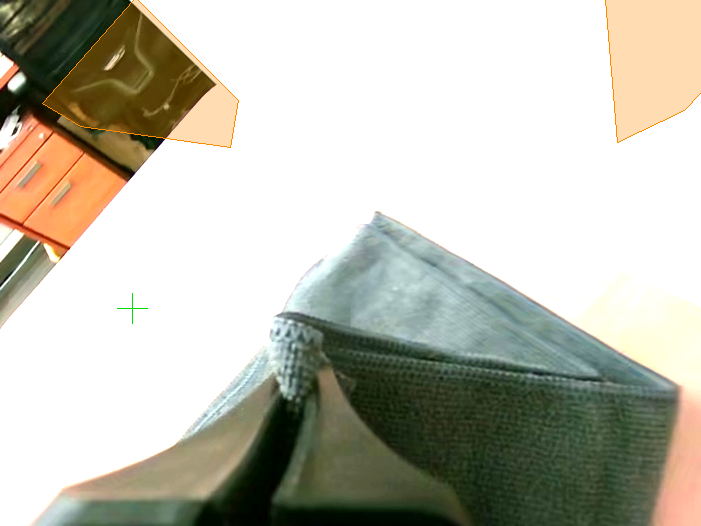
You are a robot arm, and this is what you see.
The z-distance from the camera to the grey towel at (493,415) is 0.150 m.
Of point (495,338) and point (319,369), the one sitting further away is point (495,338).
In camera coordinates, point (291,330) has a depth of 0.113 m.
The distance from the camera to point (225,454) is 0.065 m.
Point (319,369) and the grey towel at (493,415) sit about 0.077 m from each other.
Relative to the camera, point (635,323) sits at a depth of 0.184 m.
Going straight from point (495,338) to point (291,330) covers 0.131 m.
